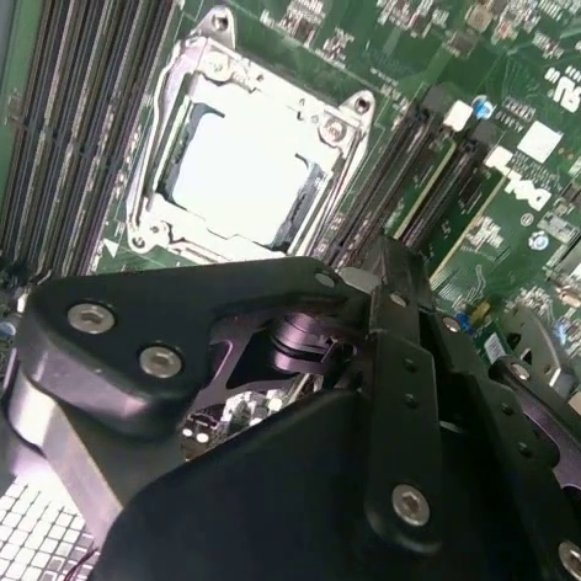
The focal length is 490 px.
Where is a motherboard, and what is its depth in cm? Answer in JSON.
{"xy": [558, 148], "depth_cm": 18.9}
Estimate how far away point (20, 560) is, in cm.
19.6
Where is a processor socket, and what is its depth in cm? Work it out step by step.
Pixel: (249, 160)
Endpoints: (154, 116), (336, 209)
Size in the image = √((336 − 154)² + (209 − 116)²) = 204 px
Physical size ≈ 7.6 cm
Depth = focal length × physical size ÷ size in the image = 490 × 7.6 ÷ 204 = 18.3 cm
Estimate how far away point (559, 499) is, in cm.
7.8
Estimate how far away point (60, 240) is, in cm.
20.4
